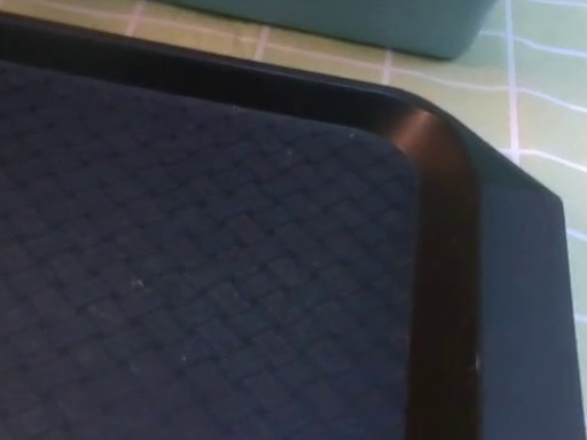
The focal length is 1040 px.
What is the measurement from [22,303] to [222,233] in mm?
62

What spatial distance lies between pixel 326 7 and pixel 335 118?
55mm

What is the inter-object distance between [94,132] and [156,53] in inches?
1.46

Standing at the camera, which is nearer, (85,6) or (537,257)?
(537,257)

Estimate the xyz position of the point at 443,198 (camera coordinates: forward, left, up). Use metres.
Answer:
(0.327, -0.047, 0.007)

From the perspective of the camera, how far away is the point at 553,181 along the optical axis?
1.160 feet

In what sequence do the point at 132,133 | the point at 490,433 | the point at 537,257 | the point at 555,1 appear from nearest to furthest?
the point at 490,433 < the point at 537,257 < the point at 132,133 < the point at 555,1

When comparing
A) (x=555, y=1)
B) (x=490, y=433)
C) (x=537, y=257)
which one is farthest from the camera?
(x=555, y=1)

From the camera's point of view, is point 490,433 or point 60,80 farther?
point 60,80

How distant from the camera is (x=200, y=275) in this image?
299 mm

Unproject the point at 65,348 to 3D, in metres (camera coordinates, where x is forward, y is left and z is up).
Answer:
(0.274, 0.059, -0.034)

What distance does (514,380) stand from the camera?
251 mm

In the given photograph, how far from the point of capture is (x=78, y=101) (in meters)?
0.35

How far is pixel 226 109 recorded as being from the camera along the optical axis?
0.36 m

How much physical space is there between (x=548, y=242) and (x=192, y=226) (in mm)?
105

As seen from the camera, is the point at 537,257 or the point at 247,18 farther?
the point at 247,18

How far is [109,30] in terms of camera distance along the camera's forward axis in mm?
389

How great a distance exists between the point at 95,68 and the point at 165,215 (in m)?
0.07

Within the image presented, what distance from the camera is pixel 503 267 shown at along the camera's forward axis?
0.28 m

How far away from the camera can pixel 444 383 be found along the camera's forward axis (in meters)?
0.27

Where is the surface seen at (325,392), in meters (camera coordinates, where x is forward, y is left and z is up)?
(0.272, -0.008, -0.046)

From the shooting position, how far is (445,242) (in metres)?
0.31

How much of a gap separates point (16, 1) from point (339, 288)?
17.7 cm
